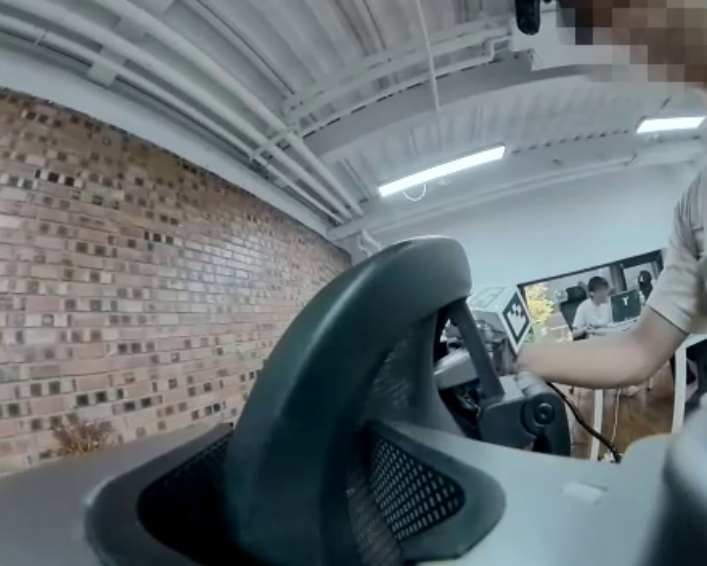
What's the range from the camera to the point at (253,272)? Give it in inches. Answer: 64 in
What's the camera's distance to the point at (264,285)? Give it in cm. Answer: 170 cm
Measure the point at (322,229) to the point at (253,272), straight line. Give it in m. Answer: 1.57 m
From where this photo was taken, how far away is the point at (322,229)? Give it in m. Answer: 3.04 m
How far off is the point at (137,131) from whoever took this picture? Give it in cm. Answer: 91 cm
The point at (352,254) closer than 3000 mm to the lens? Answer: No
